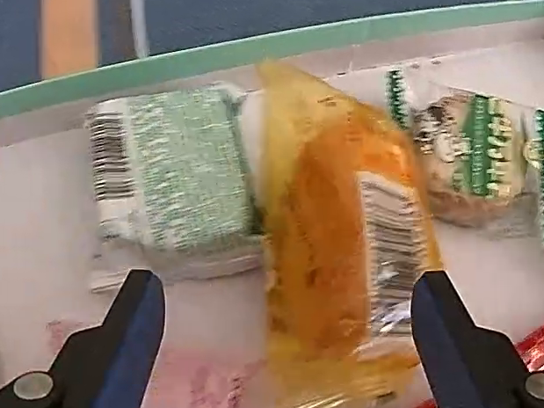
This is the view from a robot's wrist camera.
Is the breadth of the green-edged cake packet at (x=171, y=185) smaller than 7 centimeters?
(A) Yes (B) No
A
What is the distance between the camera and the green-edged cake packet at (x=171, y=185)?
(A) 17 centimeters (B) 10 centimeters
A
